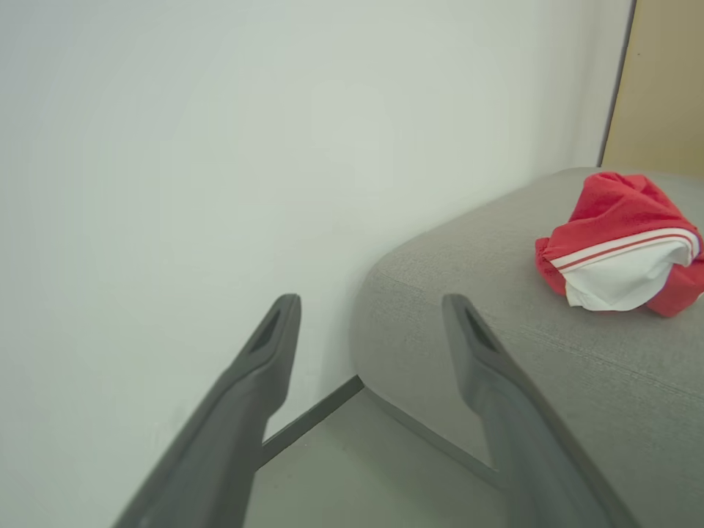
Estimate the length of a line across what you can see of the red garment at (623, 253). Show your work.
Actual size ≈ 15.0 cm
Edge pixels: (574, 211), (686, 307)
Size in the image = √((686 - 574)² + (307 - 211)²) = 148 px
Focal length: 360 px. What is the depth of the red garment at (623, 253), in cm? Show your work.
Distance from the camera = focal length × actual size / size in the image = 360 × 15.0 / 148 = 36.5 cm
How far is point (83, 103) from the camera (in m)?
0.30
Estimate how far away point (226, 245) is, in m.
0.45
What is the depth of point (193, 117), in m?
0.37
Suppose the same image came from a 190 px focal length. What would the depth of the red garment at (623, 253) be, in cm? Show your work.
Distance from the camera = focal length × actual size / size in the image = 190 × 15.0 / 148 = 19.3 cm
